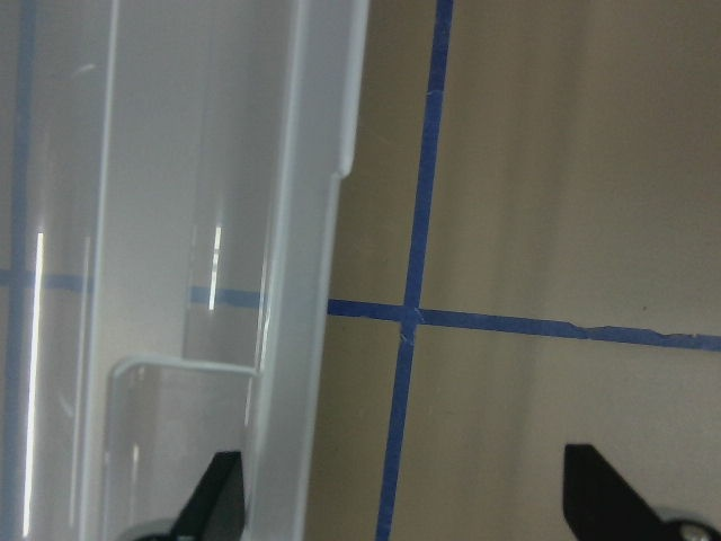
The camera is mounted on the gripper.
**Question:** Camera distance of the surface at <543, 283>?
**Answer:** about 0.33 m

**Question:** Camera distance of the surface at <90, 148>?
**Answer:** about 0.31 m

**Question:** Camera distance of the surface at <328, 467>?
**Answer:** about 0.34 m

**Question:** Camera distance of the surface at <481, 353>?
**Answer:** about 0.33 m

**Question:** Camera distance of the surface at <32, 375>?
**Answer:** about 0.32 m

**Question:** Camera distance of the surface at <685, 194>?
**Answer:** about 0.33 m

